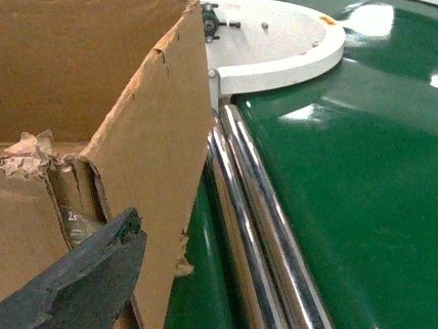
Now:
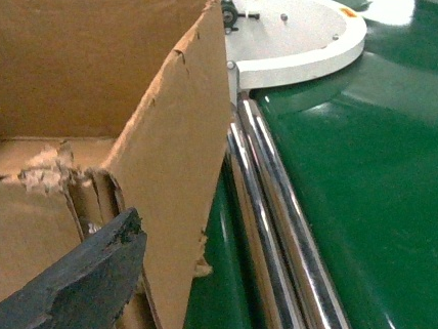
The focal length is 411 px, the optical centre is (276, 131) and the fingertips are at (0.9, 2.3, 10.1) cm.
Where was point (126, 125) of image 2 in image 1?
[106, 117]
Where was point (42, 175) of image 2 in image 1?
[22, 161]
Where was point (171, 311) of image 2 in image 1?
[152, 308]
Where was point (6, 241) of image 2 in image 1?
out of view
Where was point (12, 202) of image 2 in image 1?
out of view
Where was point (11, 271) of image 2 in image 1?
out of view
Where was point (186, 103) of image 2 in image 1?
[167, 101]
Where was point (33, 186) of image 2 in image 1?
[12, 171]
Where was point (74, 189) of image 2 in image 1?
[53, 175]
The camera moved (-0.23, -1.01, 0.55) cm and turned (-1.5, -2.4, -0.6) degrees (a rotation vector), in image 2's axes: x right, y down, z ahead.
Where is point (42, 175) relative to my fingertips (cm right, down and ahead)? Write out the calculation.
In image 1: (22, 161)
Lens distortion: small
Corrected for the turn = (22, 161) rotated by (1.5, 2.4, 0.6) degrees = (45, 147)
Shift in y = 147 - 175 = -28 px
Pixels from centre = 147 - 131 = 16 px
Depth = (focal length * move down - pixels from centre * move ahead) / shift = (411 * (-1.01) - 16 * 0.55) / (-28) = (-415.11 - 8.8) / (-28) = -423.91 / (-28) = 15.1 cm
Right of the camera = (x - centre x) * depth / focal length = (42 - 276) * 15.1 / 411 = -8.6 cm
Down from the camera = (y - centre y) * depth / focal length = (175 - 131) * 15.1 / 411 = 1.6 cm
From the fingertips = (right, down, depth) - fingertips = (-8.6, 1.6, 15.1) - (0.9, 2.3, 10.1) = (-9.5, -0.7, 5.0) cm
If I closed now, would that point be between the fingertips? no
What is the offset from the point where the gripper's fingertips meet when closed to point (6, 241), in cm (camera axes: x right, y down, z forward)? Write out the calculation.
In image 1: out of view, so can't triangulate
Depth ≈ 15.9 cm
Right of the camera = (x - centre x) * depth / focal length = (6 - 276) * 15.9 / 411 = -10.4 cm
Down from the camera = (y - centre y) * depth / focal length = (241 - 131) * 15.9 / 411 = 4.3 cm
From the fingertips = (right, down, depth) - fingertips = (-10.4, 4.3, 15.9) - (0.9, 2.3, 10.1) = (-11.3, 2.0, 5.8) cm
If I closed now, would that point be between the fingertips? no
